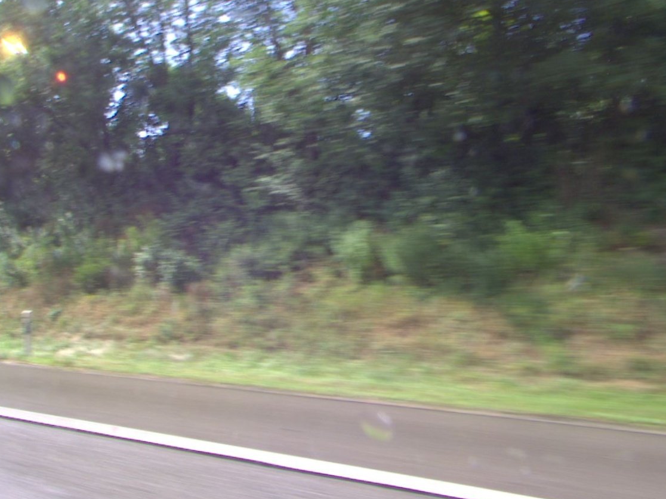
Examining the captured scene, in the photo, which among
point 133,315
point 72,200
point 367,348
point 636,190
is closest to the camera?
point 367,348

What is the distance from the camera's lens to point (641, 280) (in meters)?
10.7

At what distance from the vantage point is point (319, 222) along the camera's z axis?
49.7 ft

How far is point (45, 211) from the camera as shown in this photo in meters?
22.6

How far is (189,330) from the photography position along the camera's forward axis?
13.1m

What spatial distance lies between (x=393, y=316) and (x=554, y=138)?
695 cm

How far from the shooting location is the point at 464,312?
1126cm

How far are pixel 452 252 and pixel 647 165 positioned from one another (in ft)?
14.8

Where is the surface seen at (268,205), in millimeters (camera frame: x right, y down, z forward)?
(-1814, -1155, 16254)

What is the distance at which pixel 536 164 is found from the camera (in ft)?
47.4

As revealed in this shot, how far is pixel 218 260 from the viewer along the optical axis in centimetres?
1553

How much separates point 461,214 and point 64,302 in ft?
36.8

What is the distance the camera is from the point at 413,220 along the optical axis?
15019 mm

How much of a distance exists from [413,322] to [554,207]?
12.4 ft

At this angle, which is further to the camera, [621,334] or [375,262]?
[375,262]

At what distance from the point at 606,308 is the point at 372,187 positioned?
703cm

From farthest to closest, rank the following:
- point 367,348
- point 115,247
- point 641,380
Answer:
point 115,247 → point 367,348 → point 641,380

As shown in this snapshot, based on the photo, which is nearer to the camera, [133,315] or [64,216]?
[133,315]

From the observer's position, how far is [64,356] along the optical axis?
1147 centimetres

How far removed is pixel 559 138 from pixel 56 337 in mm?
13785

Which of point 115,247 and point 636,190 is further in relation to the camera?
point 115,247

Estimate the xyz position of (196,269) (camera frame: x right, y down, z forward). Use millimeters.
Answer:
(-3558, 494, 14927)

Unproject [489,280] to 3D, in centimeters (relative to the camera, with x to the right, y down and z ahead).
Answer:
(297, 59, 1183)
